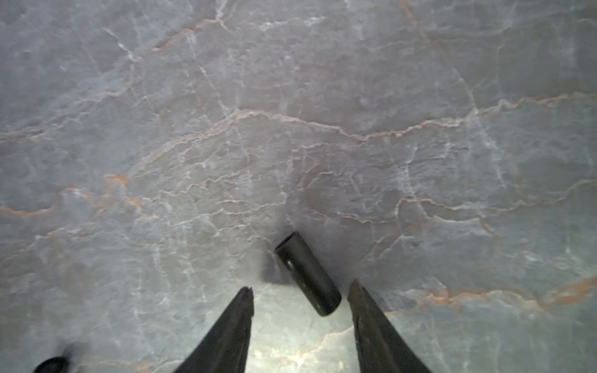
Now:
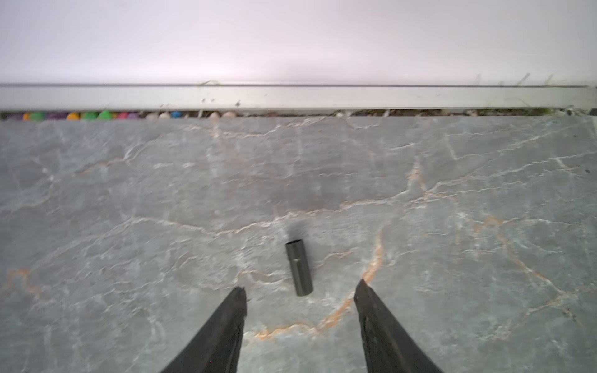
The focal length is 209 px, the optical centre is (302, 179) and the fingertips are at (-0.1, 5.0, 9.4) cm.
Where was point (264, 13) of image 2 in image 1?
out of view
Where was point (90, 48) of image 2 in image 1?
out of view
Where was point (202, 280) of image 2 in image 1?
[342, 207]
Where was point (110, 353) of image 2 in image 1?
[226, 287]
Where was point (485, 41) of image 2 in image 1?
out of view
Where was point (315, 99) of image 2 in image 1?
out of view
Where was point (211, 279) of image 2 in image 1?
[356, 207]
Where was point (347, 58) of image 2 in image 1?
out of view
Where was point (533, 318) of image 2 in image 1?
out of view
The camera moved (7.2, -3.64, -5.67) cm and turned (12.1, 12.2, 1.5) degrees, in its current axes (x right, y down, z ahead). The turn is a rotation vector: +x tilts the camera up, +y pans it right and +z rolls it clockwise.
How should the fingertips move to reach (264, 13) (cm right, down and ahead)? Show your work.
Match in image 1: out of view, so can't triangulate
Depth ≈ 15.2 cm
Right of the camera ≈ -2.8 cm
Down from the camera ≈ -11.3 cm
Offset = (right, down, depth) - fingertips = (-2.8, -11.3, 15.2) - (-0.1, 5.0, 9.4) = (-2.7, -16.3, 5.8) cm
Between the fingers? no
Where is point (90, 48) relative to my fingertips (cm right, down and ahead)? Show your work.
Match in image 1: out of view, so can't triangulate
Depth ≈ 16.5 cm
Right of the camera ≈ -16.8 cm
Down from the camera ≈ -9.7 cm
Offset = (right, down, depth) - fingertips = (-16.8, -9.7, 16.5) - (-0.1, 5.0, 9.4) = (-16.7, -14.7, 7.1) cm
Between the fingers? no
